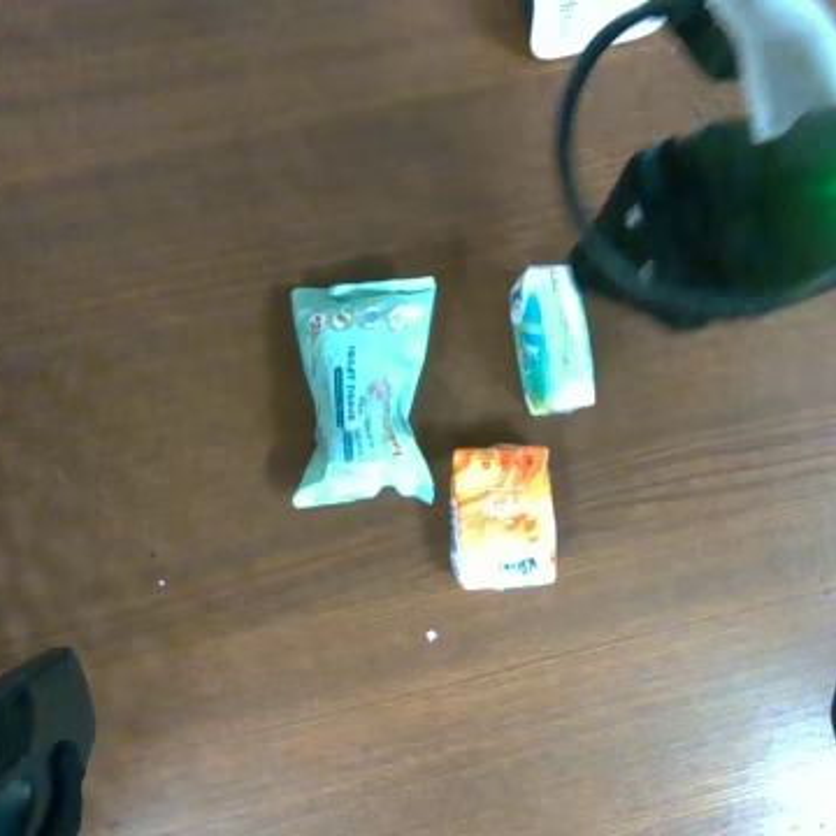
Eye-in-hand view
Q1. If I poke the left side of the green packet at (361, 323), as seen in the image, does it move closer to the orange packet at (505, 558)?
A. yes
B. no
A1. A

Q2. Seen from the wrist camera, if the gripper carried a box over to the green packet at (361, 323), which way would the gripper move, right or left?
A. right
B. left
A2. B

